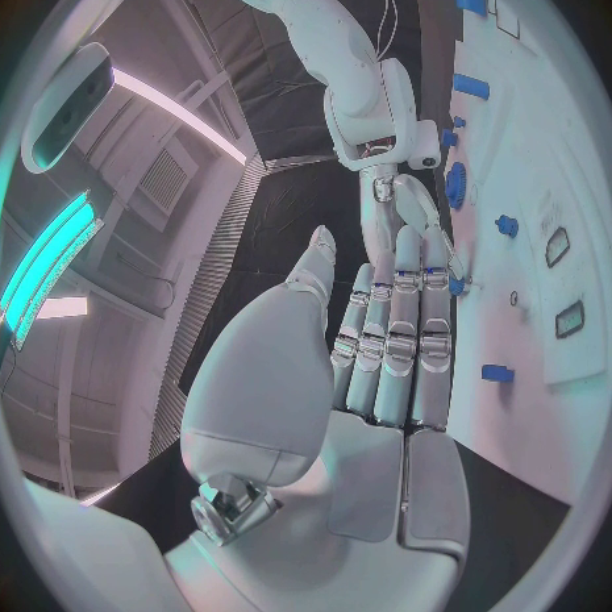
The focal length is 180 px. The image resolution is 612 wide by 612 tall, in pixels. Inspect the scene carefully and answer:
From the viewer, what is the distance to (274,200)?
118.7cm

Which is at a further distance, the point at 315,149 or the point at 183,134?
the point at 183,134

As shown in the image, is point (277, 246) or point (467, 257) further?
point (277, 246)

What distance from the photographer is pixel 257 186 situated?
1360 mm

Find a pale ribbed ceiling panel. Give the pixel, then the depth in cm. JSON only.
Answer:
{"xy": [169, 186], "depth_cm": 159.5}

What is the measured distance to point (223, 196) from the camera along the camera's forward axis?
67.79 inches

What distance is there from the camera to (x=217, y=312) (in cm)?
113.7

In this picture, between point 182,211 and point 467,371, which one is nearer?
point 467,371

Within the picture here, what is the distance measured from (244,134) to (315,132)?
1.85 meters

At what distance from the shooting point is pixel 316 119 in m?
0.90

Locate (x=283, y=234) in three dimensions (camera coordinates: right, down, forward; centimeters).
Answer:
(-13.7, -34.7, 105.3)

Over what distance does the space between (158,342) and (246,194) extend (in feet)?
4.95

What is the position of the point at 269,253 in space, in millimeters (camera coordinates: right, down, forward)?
(-226, -259, 1068)

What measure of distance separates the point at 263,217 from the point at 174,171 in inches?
61.90

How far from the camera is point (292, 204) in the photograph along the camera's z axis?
42.96 inches

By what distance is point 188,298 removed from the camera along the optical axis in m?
1.47

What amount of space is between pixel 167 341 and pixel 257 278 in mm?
1195

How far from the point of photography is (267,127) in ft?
3.35
